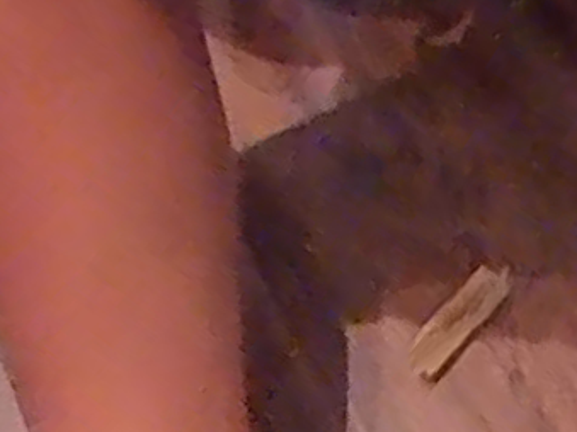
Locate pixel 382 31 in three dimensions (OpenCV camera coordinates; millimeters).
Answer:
(52, -102, 534)

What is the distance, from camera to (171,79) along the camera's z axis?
0.333 metres

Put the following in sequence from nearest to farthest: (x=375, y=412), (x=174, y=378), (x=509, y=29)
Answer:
(x=174, y=378), (x=375, y=412), (x=509, y=29)

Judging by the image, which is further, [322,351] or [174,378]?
[322,351]

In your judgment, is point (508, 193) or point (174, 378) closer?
point (174, 378)

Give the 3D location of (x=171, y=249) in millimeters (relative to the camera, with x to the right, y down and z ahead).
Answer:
(-40, 11, 328)

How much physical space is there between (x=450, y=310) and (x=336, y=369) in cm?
5.9

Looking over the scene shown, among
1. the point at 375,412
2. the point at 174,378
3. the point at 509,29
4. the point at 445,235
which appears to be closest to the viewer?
the point at 174,378

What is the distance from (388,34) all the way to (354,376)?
19.9 cm

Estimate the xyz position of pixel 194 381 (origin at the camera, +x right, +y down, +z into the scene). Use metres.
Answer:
(-0.030, 0.054, 0.314)

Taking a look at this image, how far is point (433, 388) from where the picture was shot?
0.428m

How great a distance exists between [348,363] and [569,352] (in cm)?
10.1

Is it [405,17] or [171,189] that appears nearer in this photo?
[171,189]

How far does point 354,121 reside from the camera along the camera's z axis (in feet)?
1.657

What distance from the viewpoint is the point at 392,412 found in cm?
42.5

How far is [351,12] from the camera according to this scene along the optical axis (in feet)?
1.768

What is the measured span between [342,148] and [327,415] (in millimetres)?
141

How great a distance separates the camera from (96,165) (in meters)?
0.322

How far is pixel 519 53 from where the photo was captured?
516mm

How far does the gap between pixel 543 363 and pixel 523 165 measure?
10.1cm

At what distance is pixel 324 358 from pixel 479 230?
0.324ft

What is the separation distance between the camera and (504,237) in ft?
1.519

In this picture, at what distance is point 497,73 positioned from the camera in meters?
0.514
